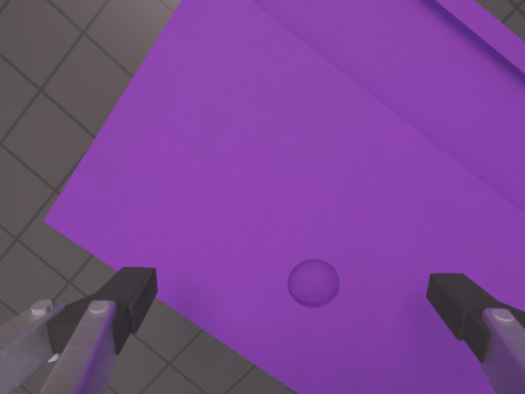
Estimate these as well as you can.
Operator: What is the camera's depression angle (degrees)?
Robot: 80
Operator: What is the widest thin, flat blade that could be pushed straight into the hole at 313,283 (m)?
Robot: 0.023
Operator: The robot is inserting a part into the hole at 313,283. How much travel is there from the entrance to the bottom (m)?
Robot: 0.005
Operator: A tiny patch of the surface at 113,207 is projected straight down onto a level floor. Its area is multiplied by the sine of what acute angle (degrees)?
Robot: 90
